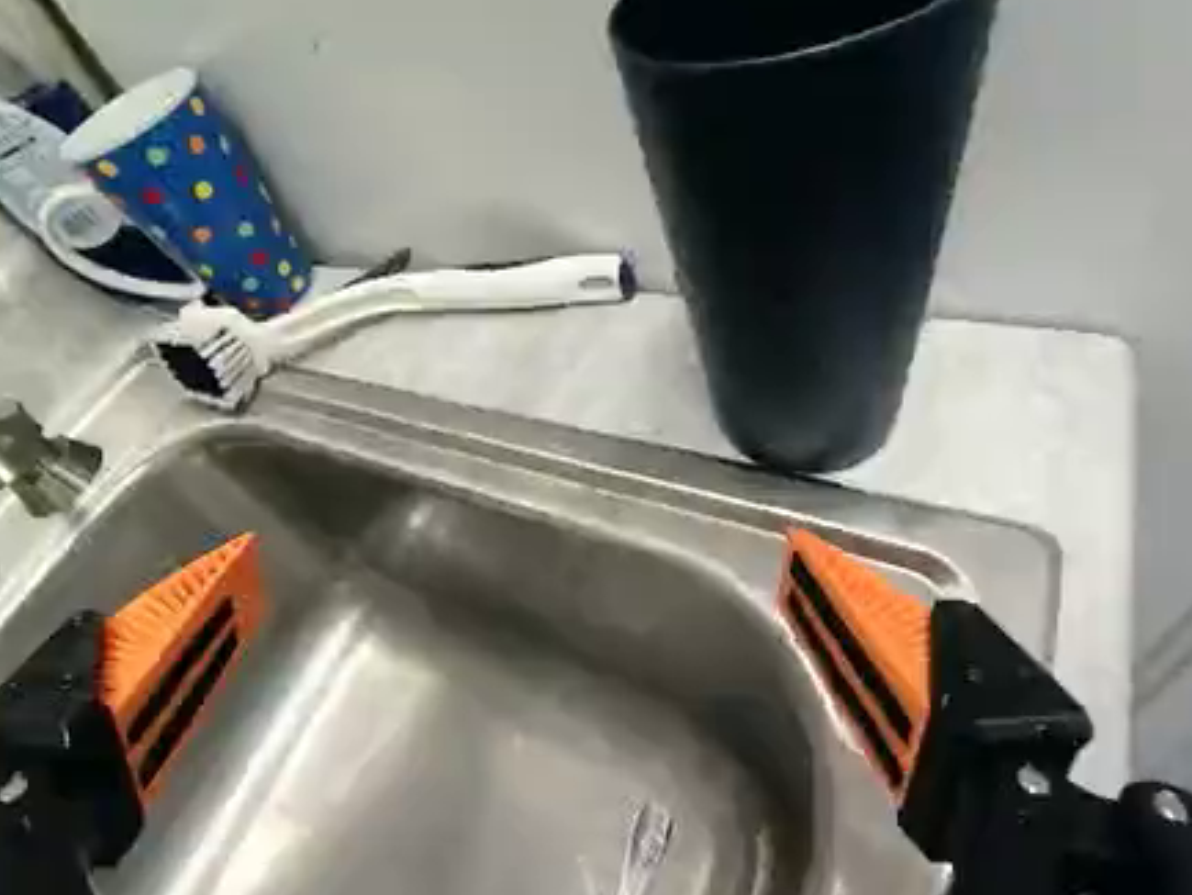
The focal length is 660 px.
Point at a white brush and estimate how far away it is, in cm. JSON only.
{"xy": [218, 353], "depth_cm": 37.6}
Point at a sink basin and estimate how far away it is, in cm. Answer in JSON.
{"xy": [524, 643], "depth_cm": 43.3}
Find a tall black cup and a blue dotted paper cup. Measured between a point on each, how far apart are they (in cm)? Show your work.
Tall black cup: at (799, 56), depth ≈ 13.3 cm
Blue dotted paper cup: at (163, 152), depth ≈ 35.9 cm
Offset across the image ≈ 25.9 cm
Depth offset = 35.9 − 13.3 = 22.6 cm
Straight-line distance = √(offset across the image² + depth offset²) = √(25.9² + 22.6²) = 34.4 cm
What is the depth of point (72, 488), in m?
0.403
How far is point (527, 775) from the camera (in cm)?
41.3
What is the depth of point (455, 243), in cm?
39.7
